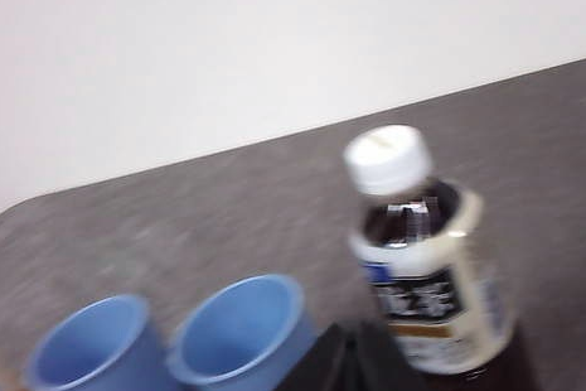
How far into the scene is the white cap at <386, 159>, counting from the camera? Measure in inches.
It's about 9.2 inches away.
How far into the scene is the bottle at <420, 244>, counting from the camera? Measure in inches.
It's about 9.3 inches away.
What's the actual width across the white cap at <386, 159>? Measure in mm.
About 34 millimetres, judging by the image.
